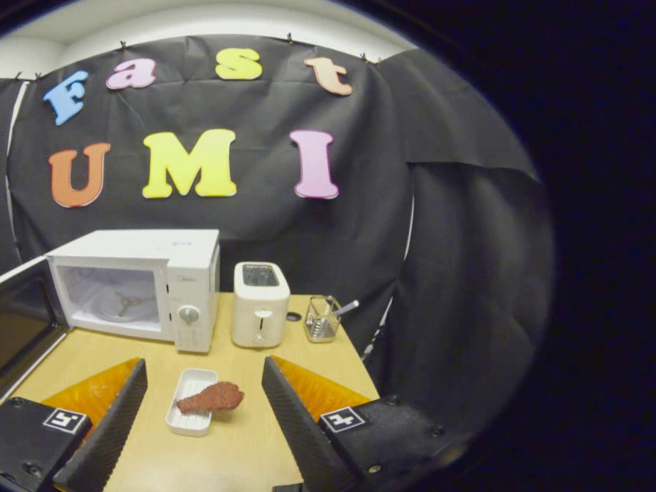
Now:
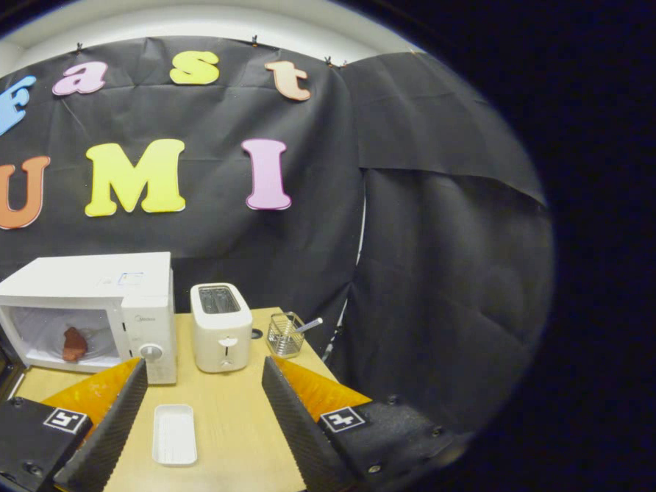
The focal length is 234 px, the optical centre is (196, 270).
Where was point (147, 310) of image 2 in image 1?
[190, 271]
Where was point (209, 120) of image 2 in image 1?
[257, 112]
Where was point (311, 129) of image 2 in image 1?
[356, 123]
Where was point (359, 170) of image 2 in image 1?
[406, 164]
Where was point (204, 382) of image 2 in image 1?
[235, 354]
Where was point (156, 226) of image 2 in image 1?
[209, 209]
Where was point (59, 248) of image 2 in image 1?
[117, 225]
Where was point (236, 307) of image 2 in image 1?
[276, 283]
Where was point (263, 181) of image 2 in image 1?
[311, 170]
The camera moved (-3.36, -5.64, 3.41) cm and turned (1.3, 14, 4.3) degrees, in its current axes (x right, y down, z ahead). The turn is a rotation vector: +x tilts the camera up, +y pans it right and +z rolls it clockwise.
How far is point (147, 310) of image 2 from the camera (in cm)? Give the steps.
Match in image 1: (190, 271)
Lens distortion: too large to triangulate
Depth: about 37.1 cm
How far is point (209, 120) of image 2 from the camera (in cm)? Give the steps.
Match in image 1: (257, 112)
Lens distortion: too large to triangulate
Depth: about 69.7 cm
